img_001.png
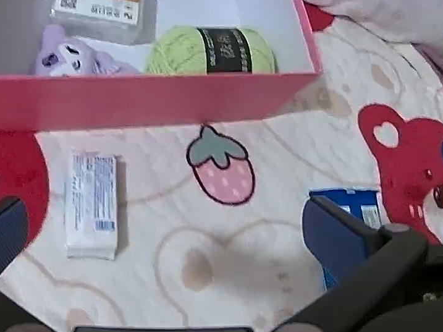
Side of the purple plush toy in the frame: left.
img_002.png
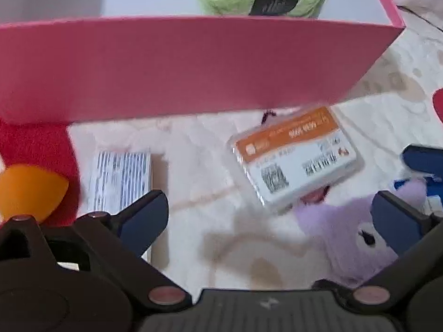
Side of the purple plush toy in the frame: right.
